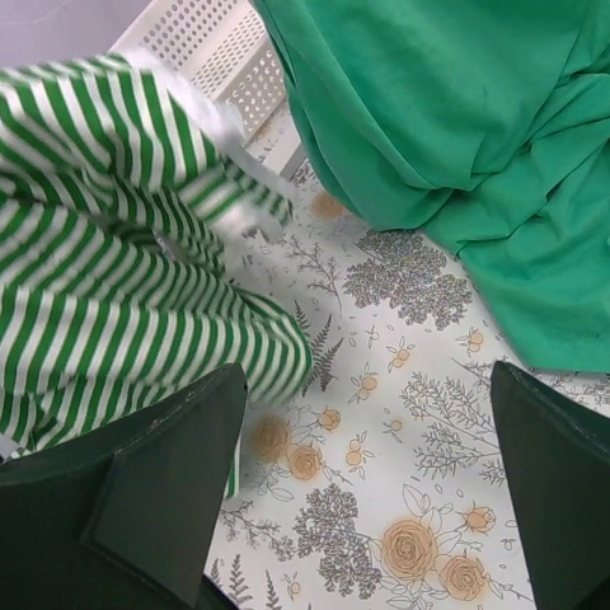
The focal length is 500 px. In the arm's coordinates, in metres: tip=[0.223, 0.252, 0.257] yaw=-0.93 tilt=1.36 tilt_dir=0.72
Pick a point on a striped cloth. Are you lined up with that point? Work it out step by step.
Striped cloth: pixel (93, 158)
Where the gripper would land if it went straight down: (488, 484)
Offset right in the picture: about -0.118 m
Offset up in the picture: about 0.104 m
Picture right, in the arm's axes = (cos(yaw), sin(yaw)) = (cos(-0.93), sin(-0.93)) = (0.598, -0.802)
Picture up, in the arm's axes = (-sin(yaw), cos(yaw)) = (0.802, 0.598)
Move = offset right * picture right + offset up * picture up = -0.118 * (0.598, -0.802) + 0.104 * (0.802, 0.598) = (0.013, 0.157) m
Target = tip + move = (0.223, 0.252) + (0.013, 0.157) = (0.236, 0.409) m
Length of the move = sqrt(0.013^2 + 0.157^2) = 0.158 m
Lined up (within 0.02 m)? 0.158 >= 0.02, so no
